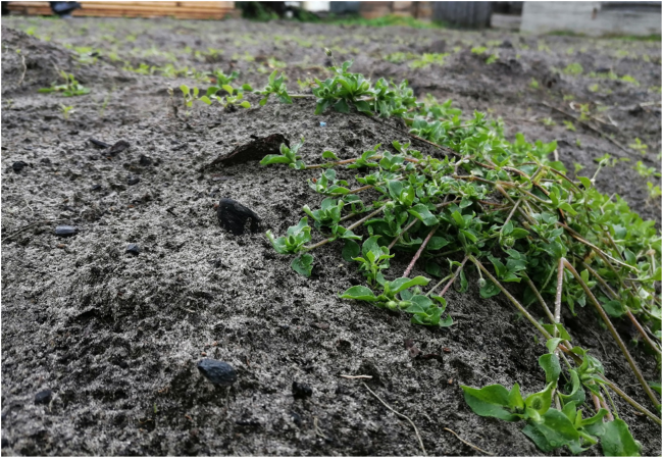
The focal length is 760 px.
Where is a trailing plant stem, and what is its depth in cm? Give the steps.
Location: (613, 334)
Endpoints: (563, 258), (658, 404)
Size in pixels = √((658 - 563)² + (404 - 258)²) = 174 px
Real size ≈ 9.1 cm
Depth = focal length · real size / size in pixels = 760 · 9.1 / 174 = 39.7 cm
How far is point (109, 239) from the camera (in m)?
0.40
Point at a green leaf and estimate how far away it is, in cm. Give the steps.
Location: (490, 402)
Endpoints: (460, 387), (518, 416)
Size in pixels = √((518 - 460)² + (416 - 387)²) = 65 px
Real size ≈ 2.8 cm
Depth = focal length · real size / size in pixels = 760 · 2.8 / 65 = 32.7 cm
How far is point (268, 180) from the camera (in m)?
0.44
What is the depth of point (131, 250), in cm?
38.9
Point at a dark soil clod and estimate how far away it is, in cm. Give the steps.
Location: (251, 151)
Endpoints: (202, 168), (287, 139)
Size in pixels = √((287 - 202)² + (168 - 139)²) = 90 px
Real size ≈ 5.5 cm
Depth = focal length · real size / size in pixels = 760 · 5.5 / 90 = 46.4 cm
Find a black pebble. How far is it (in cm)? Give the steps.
Location: (236, 216)
Endpoints: (218, 208), (258, 227)
Size in pixels = √((258 - 218)² + (227 - 208)²) = 44 px
Real size ≈ 2.4 cm
Depth = focal length · real size / size in pixels = 760 · 2.4 / 44 = 41.5 cm
